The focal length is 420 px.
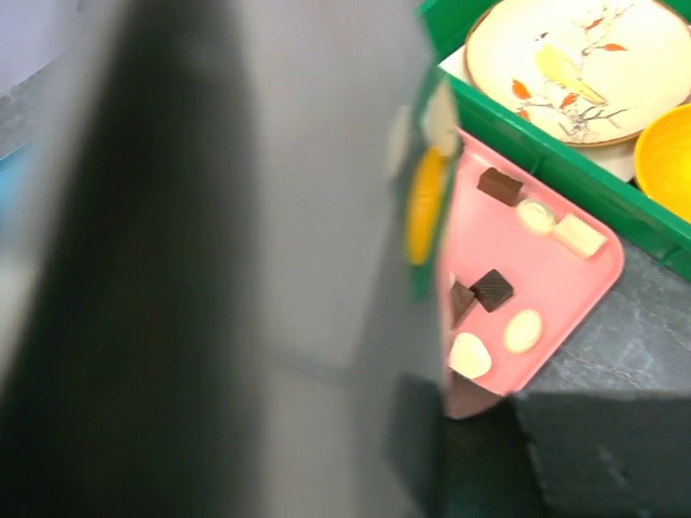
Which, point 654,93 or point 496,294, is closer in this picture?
point 496,294

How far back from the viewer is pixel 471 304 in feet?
1.12

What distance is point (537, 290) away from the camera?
13.54 inches

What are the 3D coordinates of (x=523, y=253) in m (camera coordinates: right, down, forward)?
(0.153, -0.006, 0.358)

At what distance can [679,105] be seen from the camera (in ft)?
1.15

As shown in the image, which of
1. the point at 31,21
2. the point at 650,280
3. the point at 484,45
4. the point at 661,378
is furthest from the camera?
the point at 31,21

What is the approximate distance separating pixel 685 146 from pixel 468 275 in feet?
0.66

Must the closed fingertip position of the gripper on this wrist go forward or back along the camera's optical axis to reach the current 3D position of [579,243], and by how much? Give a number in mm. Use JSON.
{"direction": "forward", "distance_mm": 192}

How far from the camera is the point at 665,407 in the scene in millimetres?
33

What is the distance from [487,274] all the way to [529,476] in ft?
1.08

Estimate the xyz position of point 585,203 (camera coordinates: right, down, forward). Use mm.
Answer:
(204, -48, 353)

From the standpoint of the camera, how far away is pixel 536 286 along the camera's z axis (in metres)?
0.34

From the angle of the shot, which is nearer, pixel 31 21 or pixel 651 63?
pixel 651 63

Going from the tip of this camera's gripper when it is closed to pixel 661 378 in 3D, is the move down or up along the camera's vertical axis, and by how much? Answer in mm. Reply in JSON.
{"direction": "down", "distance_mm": 67}

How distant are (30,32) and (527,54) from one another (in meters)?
0.65

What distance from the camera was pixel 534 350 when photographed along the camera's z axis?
1.065ft

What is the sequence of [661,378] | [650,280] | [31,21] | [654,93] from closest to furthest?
[661,378], [650,280], [654,93], [31,21]

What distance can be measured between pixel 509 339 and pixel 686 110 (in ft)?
0.76

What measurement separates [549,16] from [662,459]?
505 millimetres

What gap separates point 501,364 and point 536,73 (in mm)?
278

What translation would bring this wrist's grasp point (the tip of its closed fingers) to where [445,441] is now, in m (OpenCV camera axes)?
(0.014, 0.001, -0.099)

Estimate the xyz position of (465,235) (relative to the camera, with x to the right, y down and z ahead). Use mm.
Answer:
(108, -21, 372)

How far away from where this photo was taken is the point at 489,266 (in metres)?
0.36

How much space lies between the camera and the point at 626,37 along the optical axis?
1.310 ft

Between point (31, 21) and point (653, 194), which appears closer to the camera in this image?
point (653, 194)

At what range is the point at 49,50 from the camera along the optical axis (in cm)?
59.8

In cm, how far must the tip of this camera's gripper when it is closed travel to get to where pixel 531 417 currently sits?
11.6
